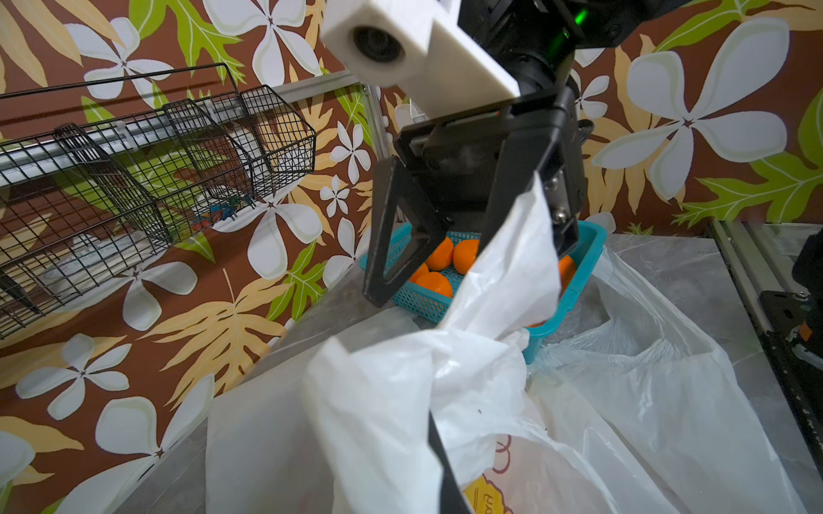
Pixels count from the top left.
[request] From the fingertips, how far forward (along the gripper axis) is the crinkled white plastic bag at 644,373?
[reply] about 14.9 centimeters
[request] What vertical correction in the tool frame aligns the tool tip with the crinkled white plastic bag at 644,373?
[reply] 14.8 centimeters down
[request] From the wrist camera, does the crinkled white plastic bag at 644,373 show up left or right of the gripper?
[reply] right
